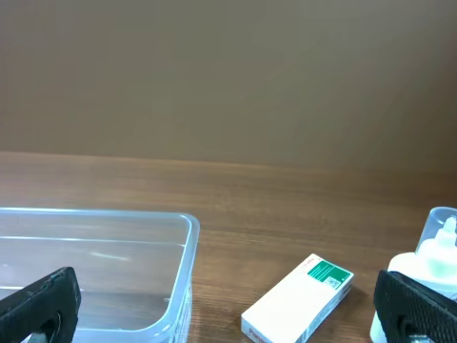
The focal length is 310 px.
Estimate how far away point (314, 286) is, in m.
0.307
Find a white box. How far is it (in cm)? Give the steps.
Pixel: (283, 318)
Edges: (280, 282), (317, 325)
Apparent size = √((317 - 280)² + (325 - 282)²) = 57 px
Physical size ≈ 5.1 cm
Distance from the camera = focal length · physical size / apparent size = 310 · 5.1 / 57 = 27.7 cm
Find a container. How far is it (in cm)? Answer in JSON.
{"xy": [2, 246], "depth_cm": 32.1}
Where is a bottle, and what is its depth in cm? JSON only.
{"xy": [433, 266], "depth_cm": 22.3}
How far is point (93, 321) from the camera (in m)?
0.297
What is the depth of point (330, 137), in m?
0.601
